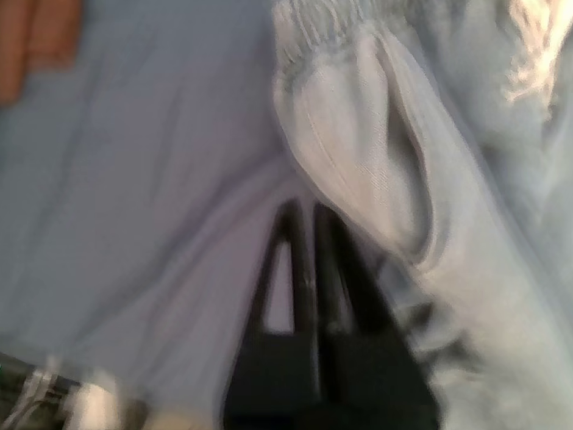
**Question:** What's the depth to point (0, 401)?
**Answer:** 31.8 cm

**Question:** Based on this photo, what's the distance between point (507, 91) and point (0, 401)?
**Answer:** 42.9 cm

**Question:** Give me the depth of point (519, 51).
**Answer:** 18.7 cm

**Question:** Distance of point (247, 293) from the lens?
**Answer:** 27.6 cm

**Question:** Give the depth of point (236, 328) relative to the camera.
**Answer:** 28.3 cm

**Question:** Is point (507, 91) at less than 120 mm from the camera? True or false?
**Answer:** False

